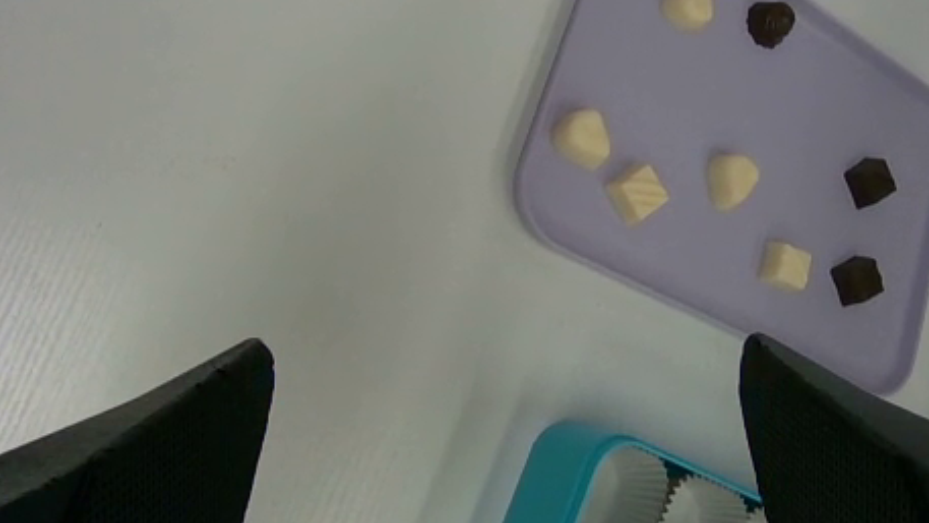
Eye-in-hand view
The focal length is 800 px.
[request] What lateral correction lines the TCP up with the chocolate at (x=769, y=21)? Use cm. Tell me briefly.
[reply] 16.2 cm right, roughly.
[request] Please report the left/right offset of the lavender tray at (x=810, y=104) from the gripper. Use cm. Tell me briefly.
[reply] 19.7 cm right or so.
[request] How much further along its pointing direction must the tool tip go to reach the level of the chocolate at (x=769, y=21)? Use cm. Tell me briefly.
[reply] 33.5 cm or so.
[request] Work out how far the lavender tray at (x=810, y=104) is from the camera's viewpoint. Use cm. Tell me briefly.
[reply] Estimated at 51.2 cm.
